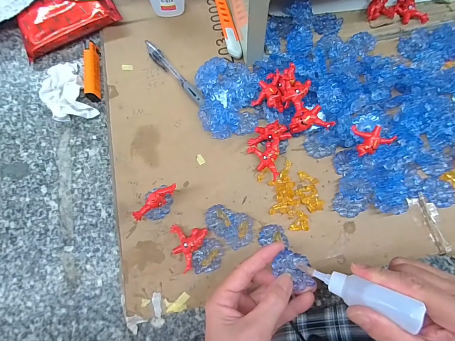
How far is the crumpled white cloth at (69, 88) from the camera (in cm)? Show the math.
Endpoints: (66, 62), (87, 119)
Physical span ≈ 7.7 cm
Apparent span = √((87 - 66)² + (119 - 62)²) = 61 px
Focal length ≈ 280 px
Distance from the camera = focal length · physical span / apparent span = 280 · 7.7 / 61 = 35.3 cm
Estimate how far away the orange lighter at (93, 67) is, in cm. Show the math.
Endpoints: (91, 41), (92, 102)
Physical span ≈ 8.0 cm
Apparent span = √((92 - 91)² + (102 - 41)²) = 61 px
Distance from the camera = focal length · physical span / apparent span = 280 · 8.0 / 61 = 36.7 cm
